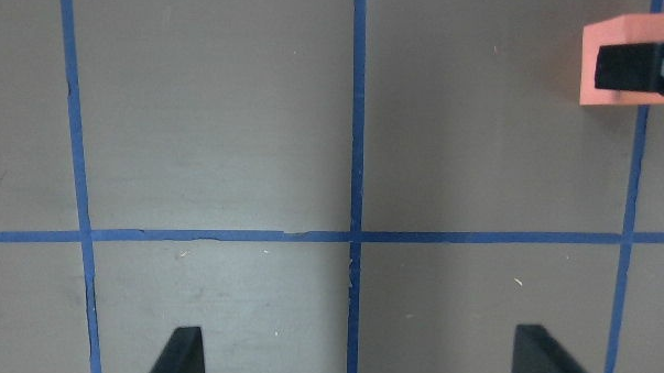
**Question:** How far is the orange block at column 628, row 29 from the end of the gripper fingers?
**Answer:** 0.338 meters.

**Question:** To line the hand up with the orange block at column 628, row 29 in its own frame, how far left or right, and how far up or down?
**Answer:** 0.202 meters right; 0.123 meters up.

